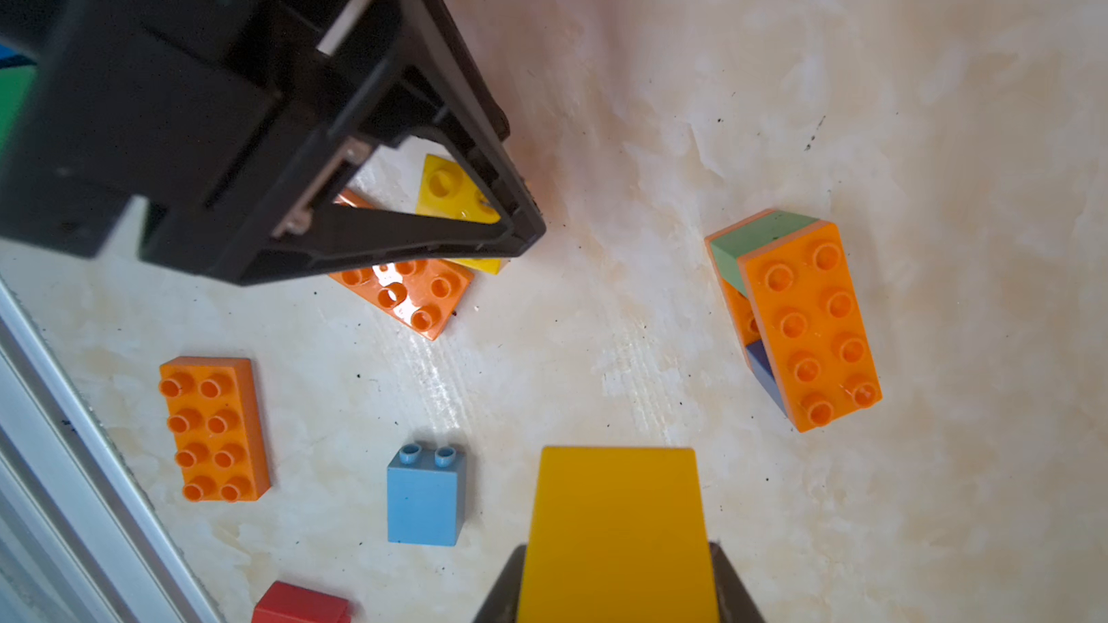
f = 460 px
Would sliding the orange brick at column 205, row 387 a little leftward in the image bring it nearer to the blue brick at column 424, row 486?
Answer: No.
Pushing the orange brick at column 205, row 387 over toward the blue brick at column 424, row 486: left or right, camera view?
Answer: Right.
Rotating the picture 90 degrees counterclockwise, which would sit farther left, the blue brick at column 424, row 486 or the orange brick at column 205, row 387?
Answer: The orange brick.
